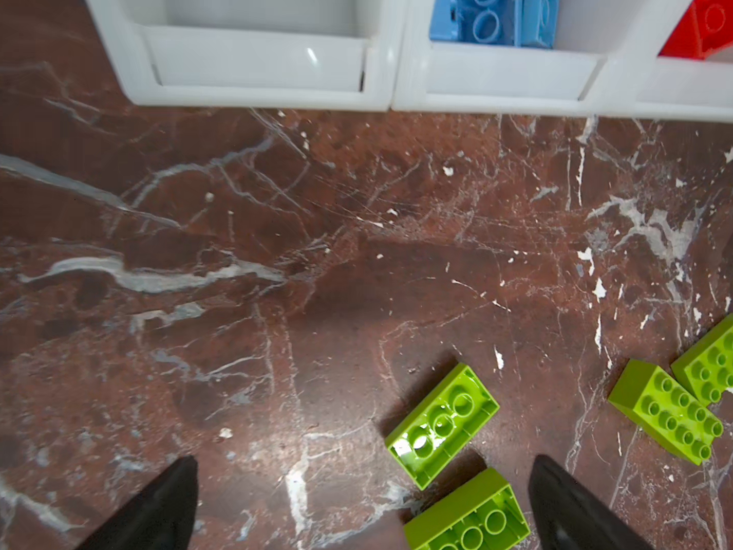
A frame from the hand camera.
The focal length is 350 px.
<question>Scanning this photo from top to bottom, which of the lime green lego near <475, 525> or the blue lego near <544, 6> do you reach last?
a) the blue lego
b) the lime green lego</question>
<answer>b)</answer>
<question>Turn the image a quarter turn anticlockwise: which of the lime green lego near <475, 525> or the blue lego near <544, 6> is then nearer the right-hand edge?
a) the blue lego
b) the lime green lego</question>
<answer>b)</answer>
